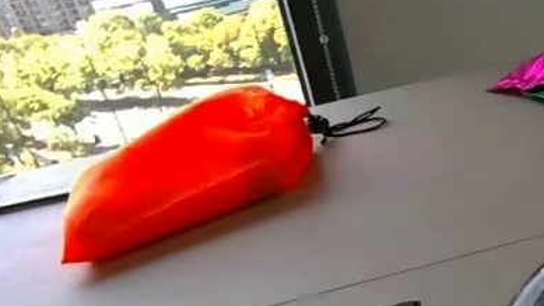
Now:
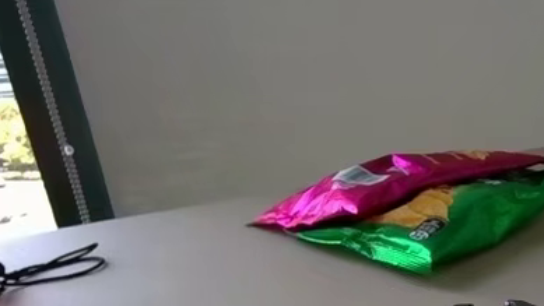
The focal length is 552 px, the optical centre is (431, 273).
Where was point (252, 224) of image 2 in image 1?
[490, 90]
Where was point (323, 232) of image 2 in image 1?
out of view
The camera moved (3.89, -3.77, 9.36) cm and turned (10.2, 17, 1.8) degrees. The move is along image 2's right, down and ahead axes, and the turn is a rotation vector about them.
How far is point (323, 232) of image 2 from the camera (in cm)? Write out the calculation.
Match in image 1: out of view, so can't triangulate
Depth by eye ≈ 36.0 cm
